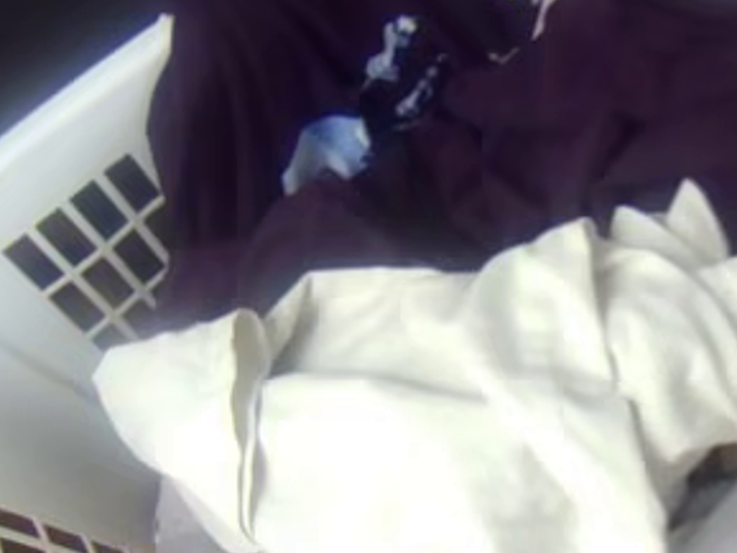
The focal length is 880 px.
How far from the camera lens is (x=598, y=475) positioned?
0.29 m

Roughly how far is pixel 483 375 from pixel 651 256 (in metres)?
0.08

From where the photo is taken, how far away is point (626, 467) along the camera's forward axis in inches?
11.00

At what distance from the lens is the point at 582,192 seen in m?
0.38

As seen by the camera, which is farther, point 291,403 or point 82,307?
point 82,307

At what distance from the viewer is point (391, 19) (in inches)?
16.52

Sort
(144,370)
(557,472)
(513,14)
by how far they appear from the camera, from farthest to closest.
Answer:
(513,14)
(144,370)
(557,472)

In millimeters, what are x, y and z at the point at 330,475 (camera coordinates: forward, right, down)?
(313, -15, 71)

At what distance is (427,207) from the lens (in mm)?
428

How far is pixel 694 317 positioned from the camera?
1.002 ft

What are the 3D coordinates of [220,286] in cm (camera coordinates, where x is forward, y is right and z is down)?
(41.9, -7.1, 0.4)

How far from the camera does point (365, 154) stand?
1.466 feet

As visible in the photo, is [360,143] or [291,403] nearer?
[291,403]

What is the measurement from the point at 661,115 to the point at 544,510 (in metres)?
0.20

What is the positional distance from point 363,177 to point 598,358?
0.18 m

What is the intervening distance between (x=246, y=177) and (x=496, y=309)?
159 millimetres

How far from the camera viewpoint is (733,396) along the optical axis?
29.5 centimetres

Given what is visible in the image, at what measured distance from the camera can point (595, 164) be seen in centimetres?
38.5

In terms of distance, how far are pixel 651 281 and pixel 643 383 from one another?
0.04 metres

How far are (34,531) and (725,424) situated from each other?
1.046ft

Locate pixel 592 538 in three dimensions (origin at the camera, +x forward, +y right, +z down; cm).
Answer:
(27.6, 7.4, 8.7)

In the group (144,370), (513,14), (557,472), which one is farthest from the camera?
(513,14)
